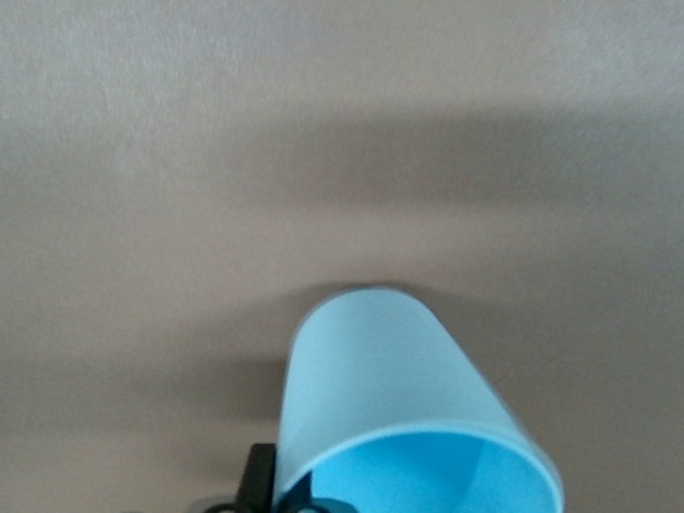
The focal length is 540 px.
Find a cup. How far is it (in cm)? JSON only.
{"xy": [400, 429], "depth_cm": 12.1}
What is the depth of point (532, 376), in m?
0.216
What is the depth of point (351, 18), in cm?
17.4
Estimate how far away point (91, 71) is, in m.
0.180
